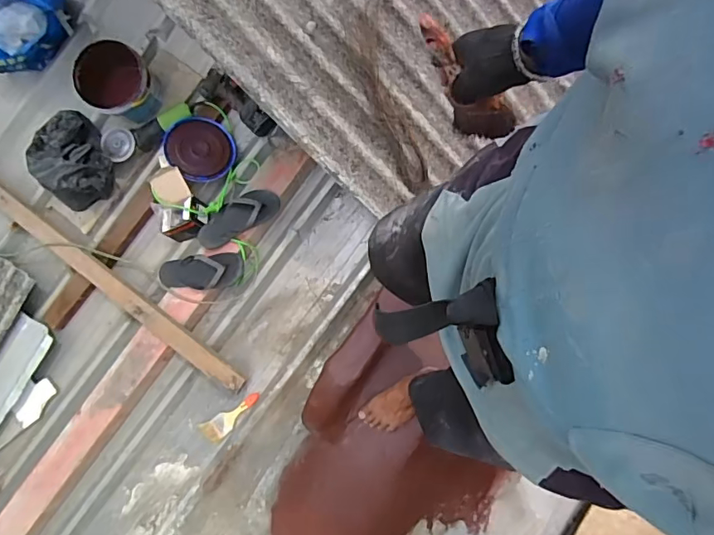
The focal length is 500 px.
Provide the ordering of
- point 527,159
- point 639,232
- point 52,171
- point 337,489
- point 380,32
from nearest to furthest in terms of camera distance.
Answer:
point 639,232
point 527,159
point 380,32
point 337,489
point 52,171

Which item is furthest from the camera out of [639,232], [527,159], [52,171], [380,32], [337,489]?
[52,171]

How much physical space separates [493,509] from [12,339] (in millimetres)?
1522

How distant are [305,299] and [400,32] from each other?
799mm

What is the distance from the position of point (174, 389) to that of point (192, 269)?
0.412 meters

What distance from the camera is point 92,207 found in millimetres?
1645

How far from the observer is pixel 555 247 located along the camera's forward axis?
254 mm

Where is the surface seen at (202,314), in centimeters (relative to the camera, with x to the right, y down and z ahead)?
(-47.0, 14.2, 149.4)

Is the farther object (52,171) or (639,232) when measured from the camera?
(52,171)

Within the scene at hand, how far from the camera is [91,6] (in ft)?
5.614

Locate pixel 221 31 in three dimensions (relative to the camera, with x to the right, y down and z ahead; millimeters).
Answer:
(-274, -474, 989)

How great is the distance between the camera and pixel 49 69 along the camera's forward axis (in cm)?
177.0

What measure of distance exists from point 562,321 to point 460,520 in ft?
2.629

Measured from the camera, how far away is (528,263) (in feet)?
0.924

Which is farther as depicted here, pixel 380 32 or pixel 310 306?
pixel 310 306

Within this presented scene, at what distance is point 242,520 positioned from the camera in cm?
151.1

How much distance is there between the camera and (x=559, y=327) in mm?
261

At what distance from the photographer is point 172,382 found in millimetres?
1571

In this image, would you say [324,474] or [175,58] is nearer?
[324,474]

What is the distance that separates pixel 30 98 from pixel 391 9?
146.1 centimetres

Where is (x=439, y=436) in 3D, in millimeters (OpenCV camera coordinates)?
(129, 263, 781)

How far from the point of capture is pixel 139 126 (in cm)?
157.5

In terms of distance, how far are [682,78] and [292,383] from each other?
139.5 centimetres
